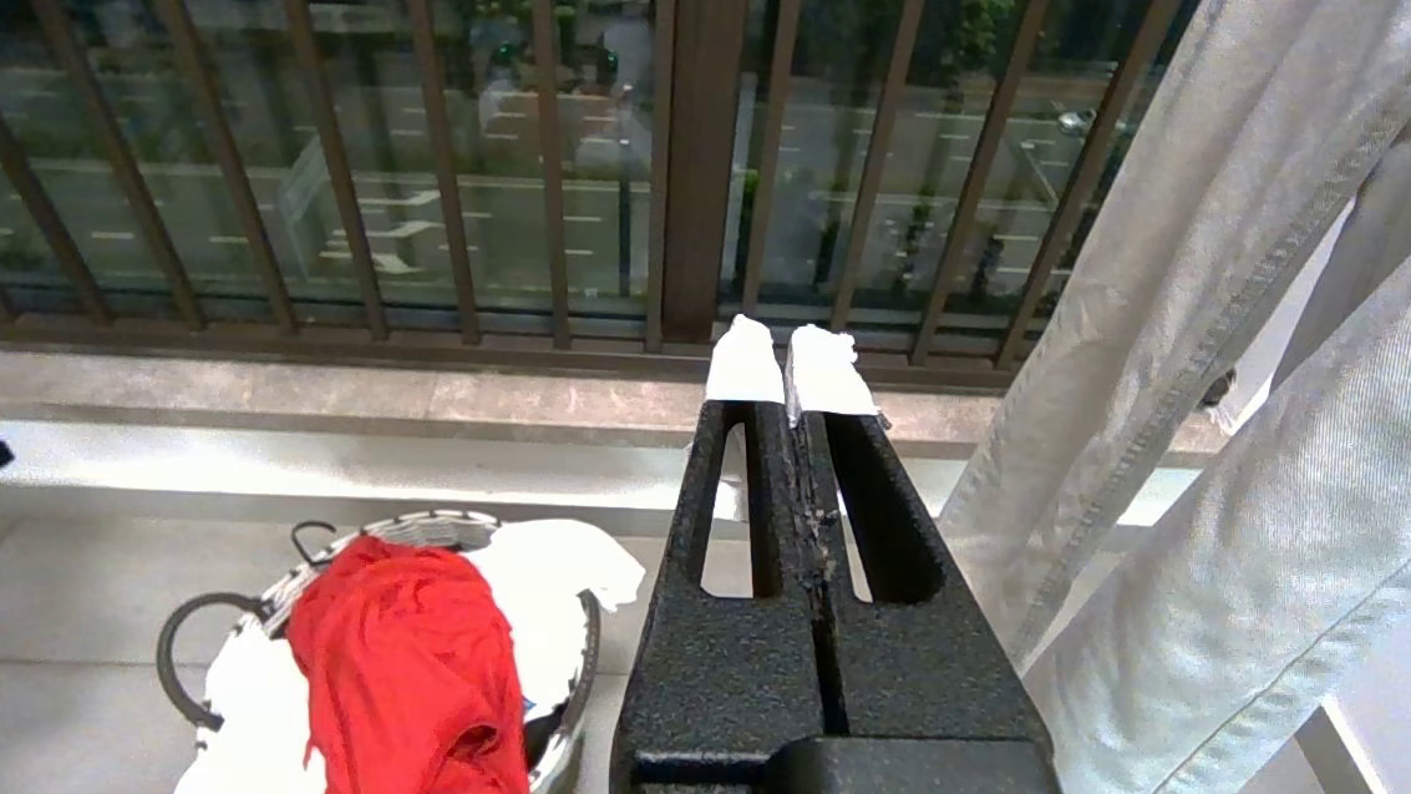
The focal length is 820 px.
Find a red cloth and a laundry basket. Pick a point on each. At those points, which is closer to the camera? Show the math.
Red cloth: at (400, 638), depth ~ 81.0 cm
Laundry basket: at (455, 530), depth ~ 98.3 cm
Depths: 81.0 < 98.3
Closer to the camera: red cloth
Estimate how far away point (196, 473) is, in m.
1.290
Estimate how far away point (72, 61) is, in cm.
90.9
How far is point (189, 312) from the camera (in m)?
1.158
